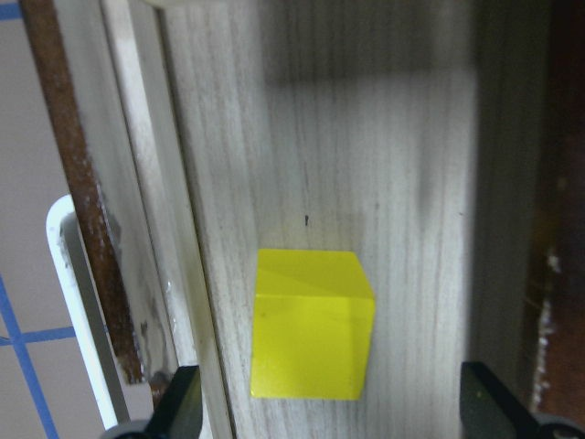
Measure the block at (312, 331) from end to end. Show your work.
True span ≈ 6.7 cm
Opposite edges: (310, 397), (315, 251)
Apparent span = √((315 - 310)² + (397 - 251)²) = 146 px
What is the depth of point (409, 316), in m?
0.231
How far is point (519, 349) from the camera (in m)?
0.147
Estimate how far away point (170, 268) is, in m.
0.172
